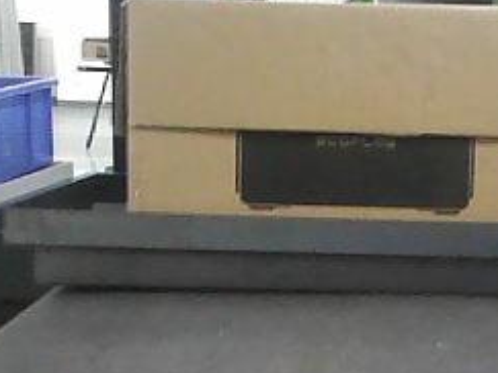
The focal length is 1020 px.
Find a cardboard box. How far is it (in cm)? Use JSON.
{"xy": [400, 113], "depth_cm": 103.1}
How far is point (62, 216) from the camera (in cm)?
103.3
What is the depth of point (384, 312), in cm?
98.1
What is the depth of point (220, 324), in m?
0.94
